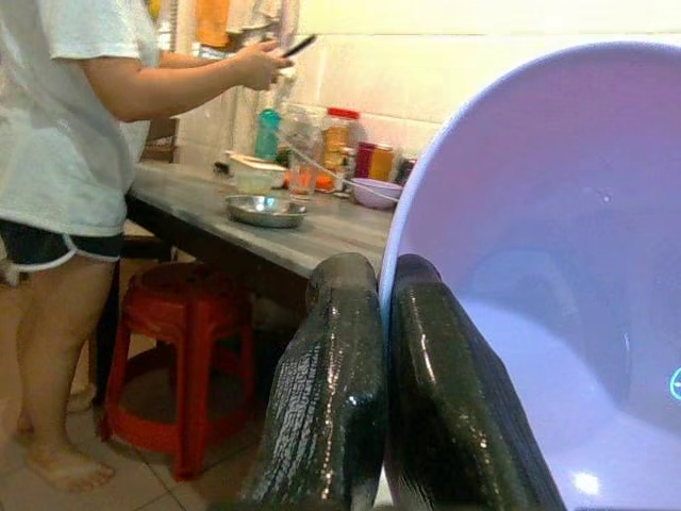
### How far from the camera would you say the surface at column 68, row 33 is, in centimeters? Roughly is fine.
68 centimeters

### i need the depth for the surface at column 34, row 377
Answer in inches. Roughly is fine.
38 inches

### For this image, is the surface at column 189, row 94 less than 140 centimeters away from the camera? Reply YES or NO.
YES

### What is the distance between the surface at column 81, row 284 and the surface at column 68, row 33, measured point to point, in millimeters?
479 millimeters

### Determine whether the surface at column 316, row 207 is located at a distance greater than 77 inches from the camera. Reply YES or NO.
NO

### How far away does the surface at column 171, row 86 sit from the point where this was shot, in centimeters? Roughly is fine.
76 centimeters

